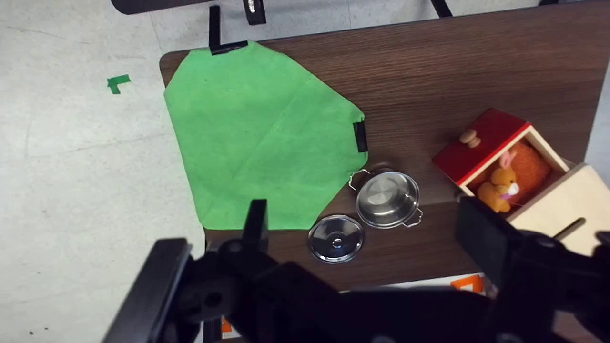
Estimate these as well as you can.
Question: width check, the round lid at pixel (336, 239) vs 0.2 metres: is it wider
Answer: nope

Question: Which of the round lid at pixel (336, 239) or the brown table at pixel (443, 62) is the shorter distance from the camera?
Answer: brown table

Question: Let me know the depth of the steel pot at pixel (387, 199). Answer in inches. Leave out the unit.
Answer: 21.6

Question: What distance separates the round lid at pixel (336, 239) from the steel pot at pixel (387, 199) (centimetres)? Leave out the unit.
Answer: 10.7

